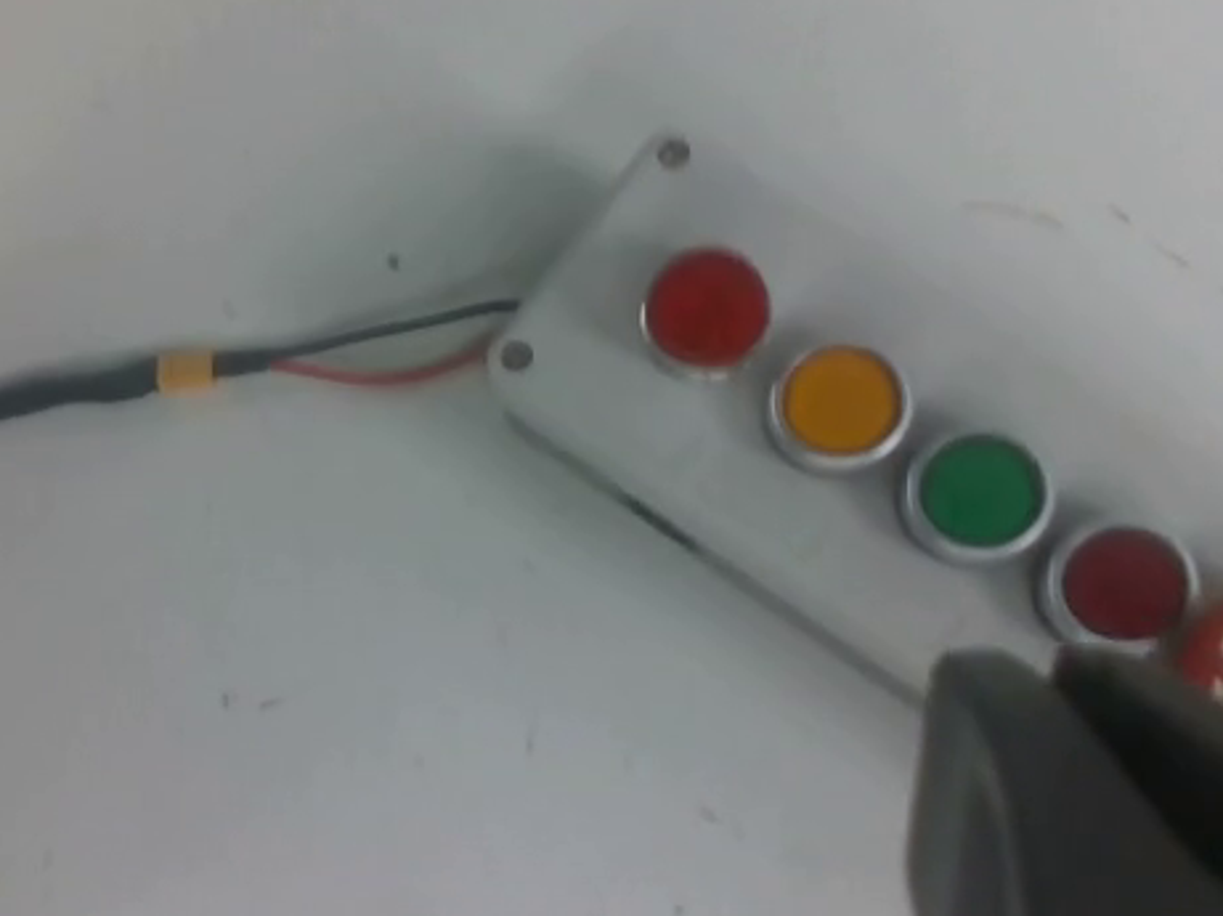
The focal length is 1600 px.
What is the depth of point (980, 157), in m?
0.421
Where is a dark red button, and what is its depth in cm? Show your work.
Location: (709, 304)
Edge pixels: (661, 354), (751, 264)
Span in the image = √((751 − 661)² + (354 − 264)²) = 127 px
True span ≈ 2.6 cm
Distance = focal length × true span ÷ span in the image = 1600 × 2.6 ÷ 127 = 32.8 cm
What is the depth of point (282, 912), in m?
0.410
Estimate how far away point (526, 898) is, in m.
0.403
